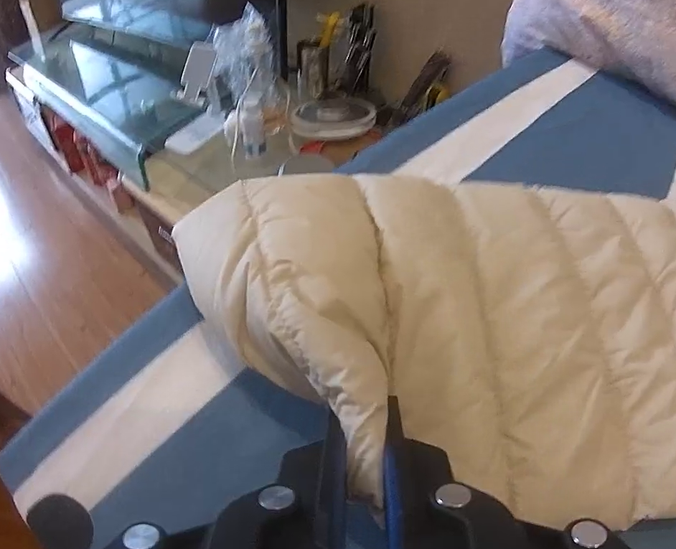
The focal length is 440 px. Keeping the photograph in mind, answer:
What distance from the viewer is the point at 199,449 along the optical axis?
0.438ft

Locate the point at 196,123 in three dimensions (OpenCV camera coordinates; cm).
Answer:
(-24.9, -26.5, 71.6)

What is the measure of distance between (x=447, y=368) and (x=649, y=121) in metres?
0.321

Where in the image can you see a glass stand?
[100, 80]

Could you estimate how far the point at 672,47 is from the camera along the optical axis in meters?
0.272

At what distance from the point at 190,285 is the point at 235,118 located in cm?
54.5

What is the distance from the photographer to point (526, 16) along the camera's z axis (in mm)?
362

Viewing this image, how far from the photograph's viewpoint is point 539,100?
0.283 metres

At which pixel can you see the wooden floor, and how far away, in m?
(29, 266), 1.208 m

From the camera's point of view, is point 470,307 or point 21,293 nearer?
point 470,307

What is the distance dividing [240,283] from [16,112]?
2.647 metres

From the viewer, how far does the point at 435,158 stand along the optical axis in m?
0.228

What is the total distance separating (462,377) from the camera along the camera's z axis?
13.1 cm

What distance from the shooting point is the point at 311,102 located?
73.1cm

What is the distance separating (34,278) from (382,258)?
4.688 feet

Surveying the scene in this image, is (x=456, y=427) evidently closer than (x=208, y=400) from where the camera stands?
Yes

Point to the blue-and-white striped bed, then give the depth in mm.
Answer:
[604, 138], 260 mm

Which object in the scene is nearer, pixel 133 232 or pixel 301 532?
pixel 301 532

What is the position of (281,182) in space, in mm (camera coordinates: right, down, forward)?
(-22, -36, 169)

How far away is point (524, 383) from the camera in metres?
0.133
